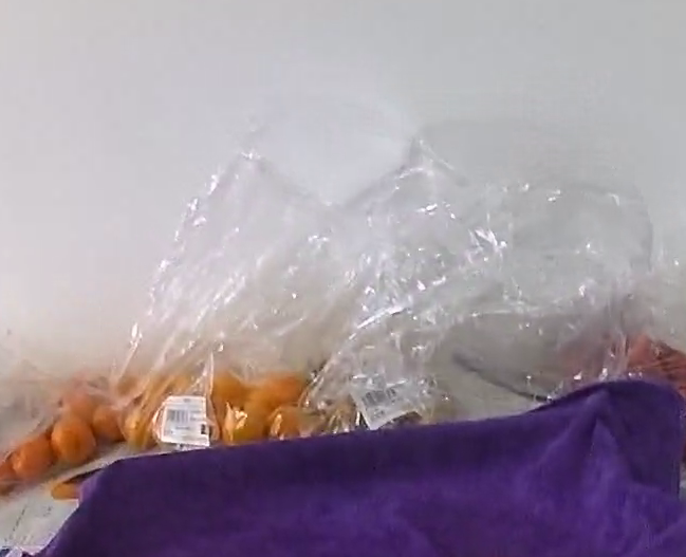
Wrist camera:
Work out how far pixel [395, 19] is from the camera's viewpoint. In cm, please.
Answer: Around 49.0 cm.
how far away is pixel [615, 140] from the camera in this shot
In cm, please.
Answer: Around 49.1 cm.
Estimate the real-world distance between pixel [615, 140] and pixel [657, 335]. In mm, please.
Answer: Around 167 mm.
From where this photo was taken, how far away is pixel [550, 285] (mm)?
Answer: Around 374 mm.
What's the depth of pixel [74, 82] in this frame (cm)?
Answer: Around 53.0 cm.
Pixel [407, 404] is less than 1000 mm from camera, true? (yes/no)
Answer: Yes.
